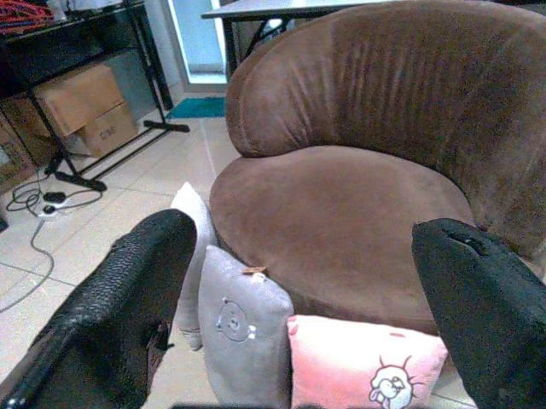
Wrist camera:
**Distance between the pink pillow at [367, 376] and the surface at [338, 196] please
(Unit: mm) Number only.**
372

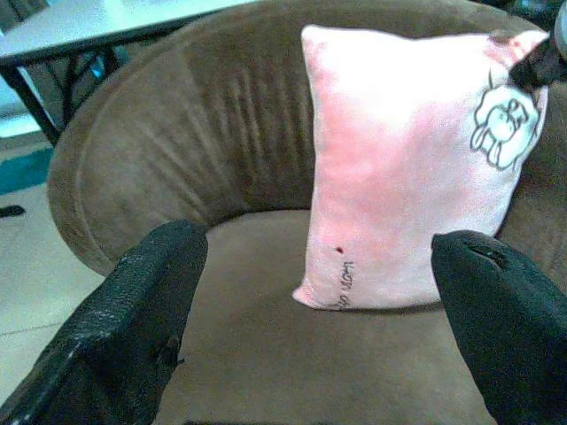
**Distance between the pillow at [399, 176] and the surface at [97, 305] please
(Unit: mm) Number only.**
365

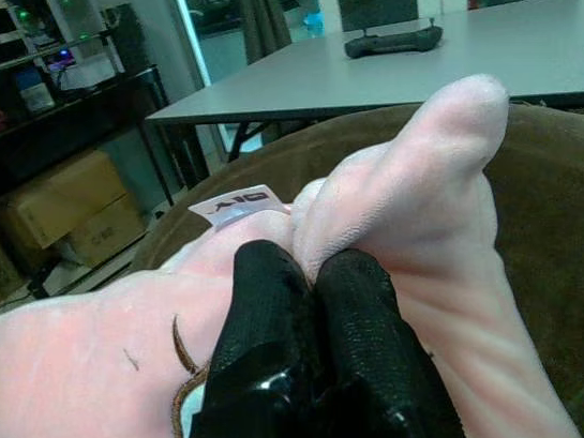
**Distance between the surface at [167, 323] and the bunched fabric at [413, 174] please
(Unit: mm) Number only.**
87

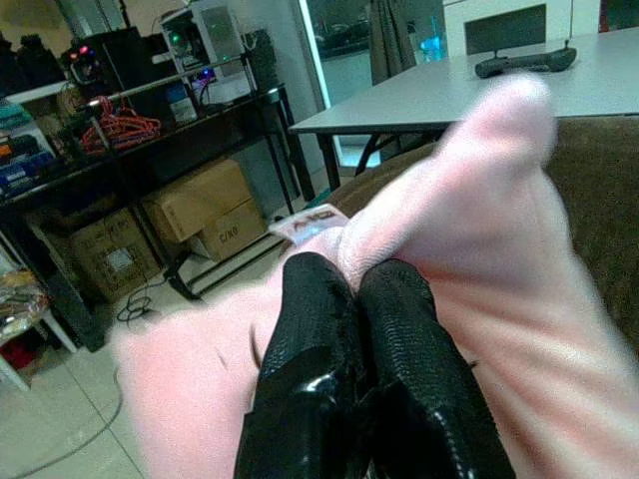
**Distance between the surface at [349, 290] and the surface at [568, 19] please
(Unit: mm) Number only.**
1314

